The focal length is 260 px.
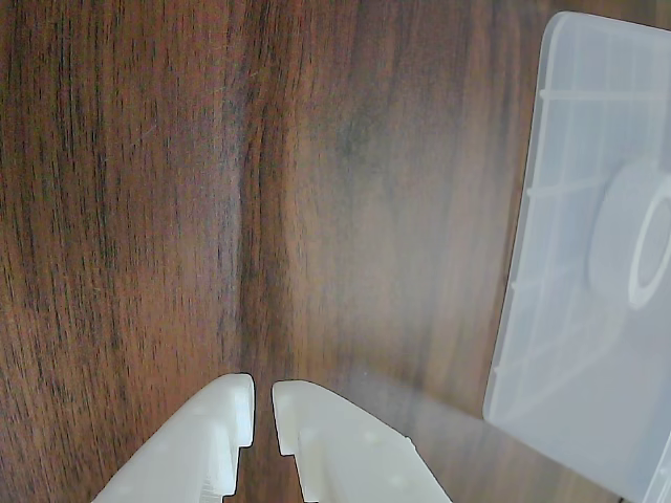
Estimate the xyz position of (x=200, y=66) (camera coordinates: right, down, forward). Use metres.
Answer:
(-0.052, -0.076, 0.105)

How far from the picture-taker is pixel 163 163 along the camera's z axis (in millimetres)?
106

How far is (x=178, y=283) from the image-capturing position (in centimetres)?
11.7

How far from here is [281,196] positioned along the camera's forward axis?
129 mm

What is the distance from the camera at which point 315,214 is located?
137 mm

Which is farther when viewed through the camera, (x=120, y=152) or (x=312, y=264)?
(x=312, y=264)

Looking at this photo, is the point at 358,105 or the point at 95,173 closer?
the point at 95,173

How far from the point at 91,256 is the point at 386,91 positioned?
159mm

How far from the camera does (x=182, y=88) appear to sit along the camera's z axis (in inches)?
4.10

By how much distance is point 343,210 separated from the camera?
14.3cm

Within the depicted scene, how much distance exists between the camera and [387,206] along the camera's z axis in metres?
0.154

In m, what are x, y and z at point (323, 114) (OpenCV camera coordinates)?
(-0.002, -0.068, 0.129)

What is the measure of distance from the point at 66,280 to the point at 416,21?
0.208 meters

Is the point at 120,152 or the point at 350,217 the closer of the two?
the point at 120,152

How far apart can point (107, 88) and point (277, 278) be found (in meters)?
0.102

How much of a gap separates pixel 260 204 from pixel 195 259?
3.9 cm

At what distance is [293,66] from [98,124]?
3.26 inches

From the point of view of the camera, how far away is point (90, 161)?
9.7 cm

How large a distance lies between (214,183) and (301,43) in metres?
0.076

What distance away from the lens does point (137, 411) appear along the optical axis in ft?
0.400

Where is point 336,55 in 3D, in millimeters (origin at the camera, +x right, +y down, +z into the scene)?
(4, -96, 126)
